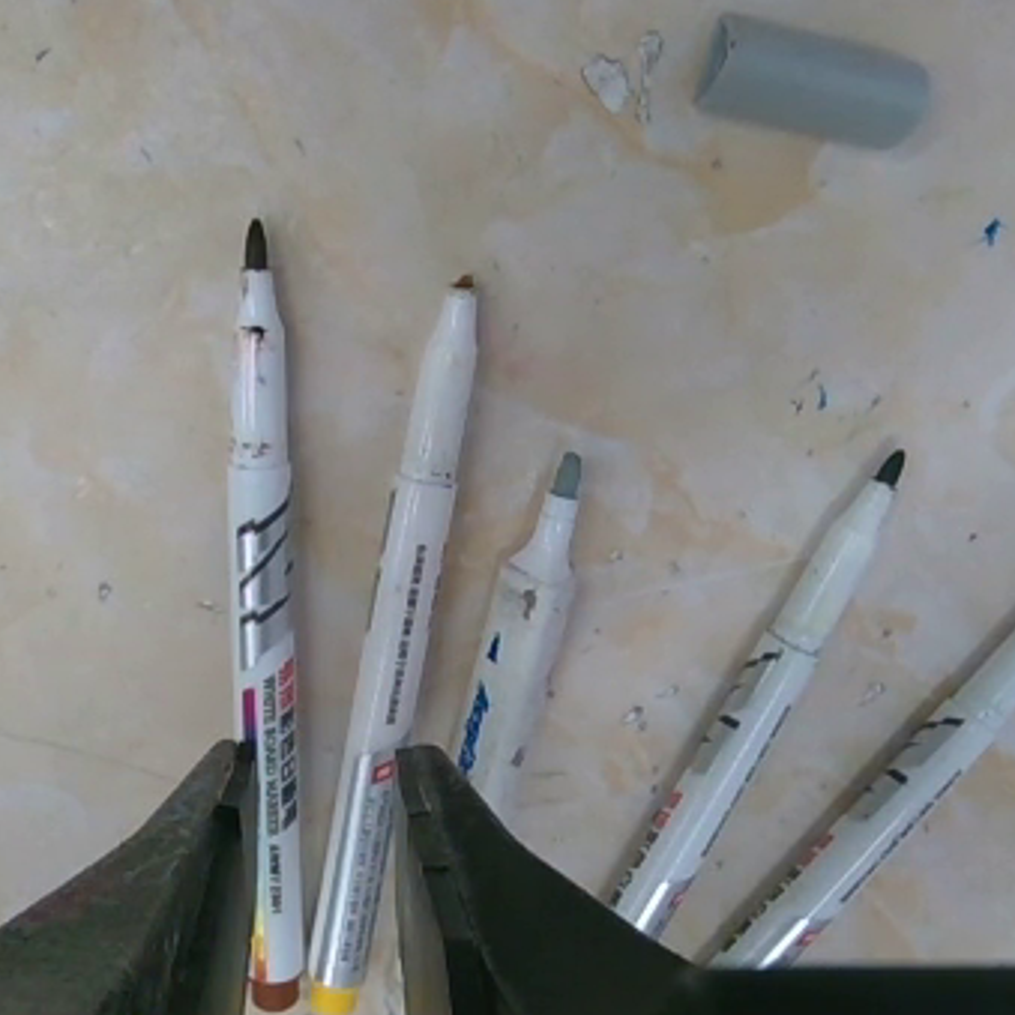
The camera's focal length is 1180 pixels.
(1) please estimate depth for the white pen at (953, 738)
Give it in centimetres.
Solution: Approx. 19.7 centimeters.
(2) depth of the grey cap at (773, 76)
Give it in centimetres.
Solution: Approx. 16.1 centimeters.
